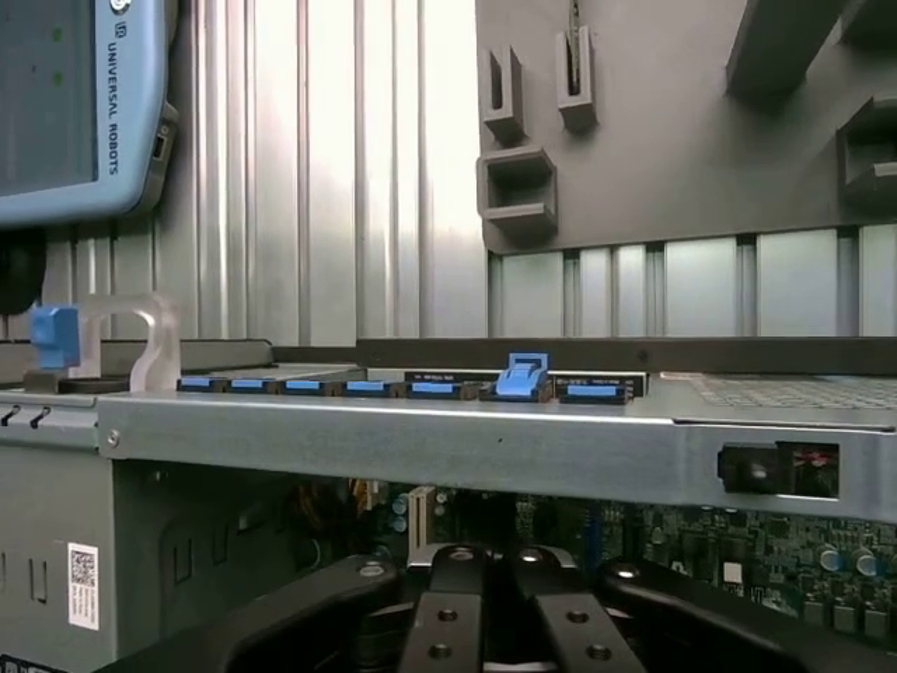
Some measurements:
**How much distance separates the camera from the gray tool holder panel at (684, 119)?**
0.259 m

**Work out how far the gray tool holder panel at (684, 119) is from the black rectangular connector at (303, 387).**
0.218 m

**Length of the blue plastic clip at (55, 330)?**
0.023 m

